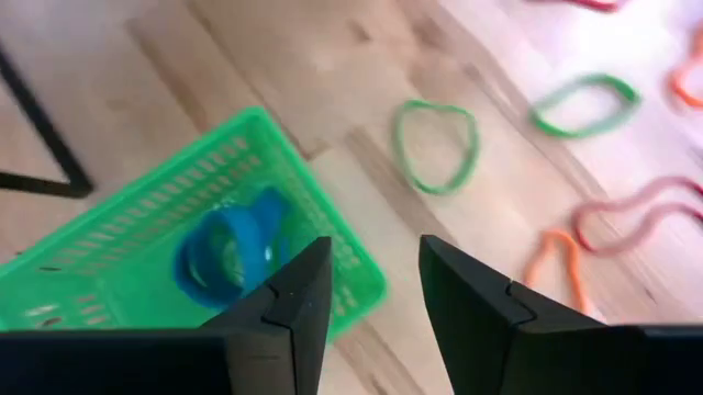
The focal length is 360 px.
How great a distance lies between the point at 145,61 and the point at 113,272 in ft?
0.454

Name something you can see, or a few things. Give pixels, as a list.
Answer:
- blue ring (224,255)

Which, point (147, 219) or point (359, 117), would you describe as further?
point (359, 117)

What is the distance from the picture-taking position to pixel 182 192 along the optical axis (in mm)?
193

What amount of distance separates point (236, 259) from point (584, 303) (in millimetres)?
217

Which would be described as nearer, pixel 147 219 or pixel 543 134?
pixel 147 219

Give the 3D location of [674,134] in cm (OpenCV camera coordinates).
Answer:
(22.2, -4.3, 24.2)

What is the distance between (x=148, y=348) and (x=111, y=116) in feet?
0.820

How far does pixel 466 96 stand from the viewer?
9.51 inches

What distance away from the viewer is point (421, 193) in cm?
23.0

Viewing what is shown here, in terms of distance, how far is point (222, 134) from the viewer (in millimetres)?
174

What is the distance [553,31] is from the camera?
0.251 meters

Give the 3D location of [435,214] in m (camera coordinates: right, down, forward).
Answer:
(0.054, 0.011, 0.228)

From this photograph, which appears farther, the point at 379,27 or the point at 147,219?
the point at 379,27

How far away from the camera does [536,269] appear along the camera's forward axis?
0.736 ft

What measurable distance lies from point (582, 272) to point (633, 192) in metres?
0.066

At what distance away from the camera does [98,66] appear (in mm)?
237

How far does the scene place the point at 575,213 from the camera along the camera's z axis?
0.757 ft
